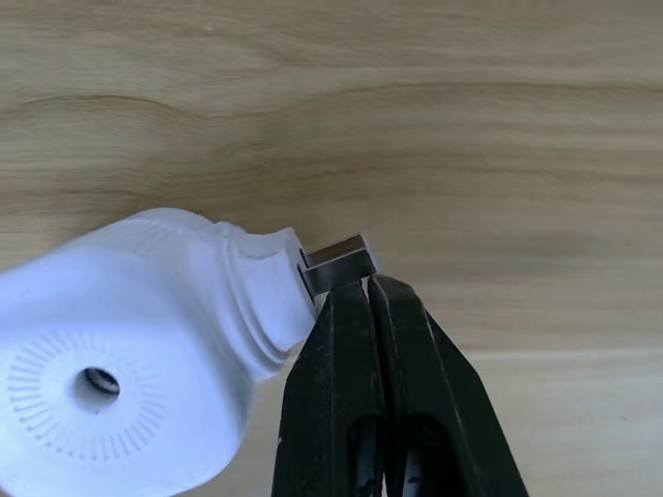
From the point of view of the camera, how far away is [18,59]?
0.091 meters

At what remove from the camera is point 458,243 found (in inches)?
4.74

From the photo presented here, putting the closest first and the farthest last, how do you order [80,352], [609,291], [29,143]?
[80,352]
[29,143]
[609,291]

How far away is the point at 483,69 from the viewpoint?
0.101m

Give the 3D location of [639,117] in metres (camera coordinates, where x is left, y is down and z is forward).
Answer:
(-0.086, -0.037, 0.112)

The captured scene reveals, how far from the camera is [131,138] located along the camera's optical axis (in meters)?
0.100

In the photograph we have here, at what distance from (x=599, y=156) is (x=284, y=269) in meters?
0.097

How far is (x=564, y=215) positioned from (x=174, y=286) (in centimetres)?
10.9

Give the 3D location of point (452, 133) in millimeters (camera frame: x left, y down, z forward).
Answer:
(-32, -31, 108)

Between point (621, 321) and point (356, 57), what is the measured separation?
0.408 ft

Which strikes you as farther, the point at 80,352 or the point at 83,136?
the point at 83,136

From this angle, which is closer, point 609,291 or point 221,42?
point 221,42

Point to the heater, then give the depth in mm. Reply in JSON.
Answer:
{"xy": [134, 353], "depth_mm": 75}

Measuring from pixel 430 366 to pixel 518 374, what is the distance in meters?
0.095

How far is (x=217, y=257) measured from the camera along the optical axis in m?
0.084

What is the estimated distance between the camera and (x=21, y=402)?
7.9cm

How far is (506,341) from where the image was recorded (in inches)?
5.35

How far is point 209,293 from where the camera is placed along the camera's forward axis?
3.14 inches
